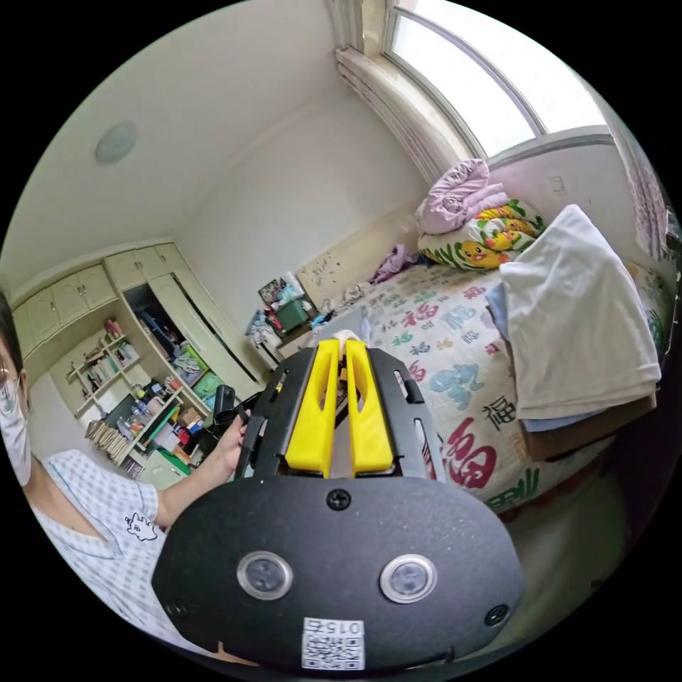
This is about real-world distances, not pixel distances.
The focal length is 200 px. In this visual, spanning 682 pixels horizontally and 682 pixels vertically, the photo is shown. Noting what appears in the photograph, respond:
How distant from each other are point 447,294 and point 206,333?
2801 millimetres

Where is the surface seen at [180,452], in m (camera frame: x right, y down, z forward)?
(-1.825, 1.213, 1.623)

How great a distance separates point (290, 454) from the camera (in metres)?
0.060

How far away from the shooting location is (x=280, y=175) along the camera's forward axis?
1.901 metres

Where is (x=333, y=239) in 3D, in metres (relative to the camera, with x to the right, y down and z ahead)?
(-0.104, -1.271, 2.229)

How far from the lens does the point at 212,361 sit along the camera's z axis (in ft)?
7.552

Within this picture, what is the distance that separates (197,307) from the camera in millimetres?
2349

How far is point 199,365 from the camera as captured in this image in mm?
2156

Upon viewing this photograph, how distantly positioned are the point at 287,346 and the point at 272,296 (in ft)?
2.600

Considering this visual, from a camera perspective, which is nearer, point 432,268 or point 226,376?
point 432,268

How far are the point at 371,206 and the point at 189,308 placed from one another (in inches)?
106.07

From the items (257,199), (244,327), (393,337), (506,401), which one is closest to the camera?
(506,401)

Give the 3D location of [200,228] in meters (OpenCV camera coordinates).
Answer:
(-2.092, -1.719, 2.220)

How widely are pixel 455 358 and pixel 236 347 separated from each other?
2.865m

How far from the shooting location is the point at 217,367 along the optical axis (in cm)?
233.3

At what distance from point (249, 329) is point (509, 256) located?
8.680 feet

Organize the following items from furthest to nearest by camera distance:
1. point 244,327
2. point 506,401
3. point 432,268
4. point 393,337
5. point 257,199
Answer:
1. point 244,327
2. point 257,199
3. point 432,268
4. point 393,337
5. point 506,401

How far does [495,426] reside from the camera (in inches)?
13.20

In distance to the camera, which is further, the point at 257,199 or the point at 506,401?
the point at 257,199

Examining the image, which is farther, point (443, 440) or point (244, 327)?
point (244, 327)

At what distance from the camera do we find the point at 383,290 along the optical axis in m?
1.749

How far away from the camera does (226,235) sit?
226.1 cm

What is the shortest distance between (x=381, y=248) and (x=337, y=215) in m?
0.657
